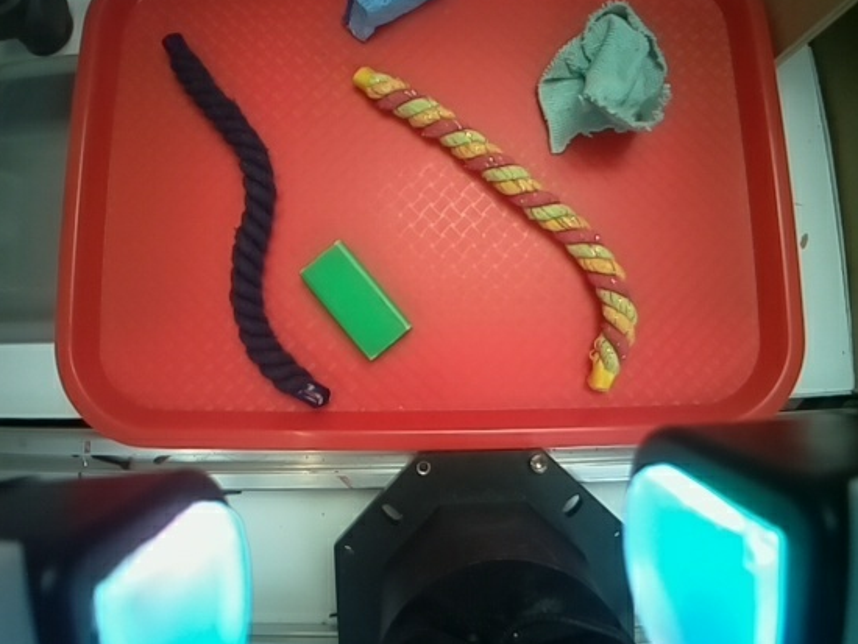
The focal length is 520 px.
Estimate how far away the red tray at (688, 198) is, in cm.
29.9
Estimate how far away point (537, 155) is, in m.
0.29
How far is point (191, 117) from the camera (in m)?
0.29
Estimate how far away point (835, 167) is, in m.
0.30
